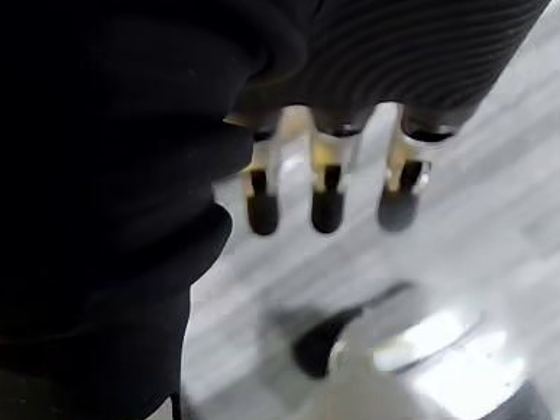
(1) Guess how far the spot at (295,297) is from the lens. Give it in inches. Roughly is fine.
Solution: Depth: 23 inches.
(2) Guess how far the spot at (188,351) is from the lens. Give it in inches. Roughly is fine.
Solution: Depth: 23 inches.
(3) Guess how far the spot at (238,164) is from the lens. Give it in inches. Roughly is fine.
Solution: Depth: 3 inches.
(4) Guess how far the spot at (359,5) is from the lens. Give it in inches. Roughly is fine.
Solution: Depth: 3 inches.
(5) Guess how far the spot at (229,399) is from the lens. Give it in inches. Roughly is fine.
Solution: Depth: 22 inches.
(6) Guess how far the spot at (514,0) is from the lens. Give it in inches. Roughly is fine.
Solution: Depth: 3 inches.
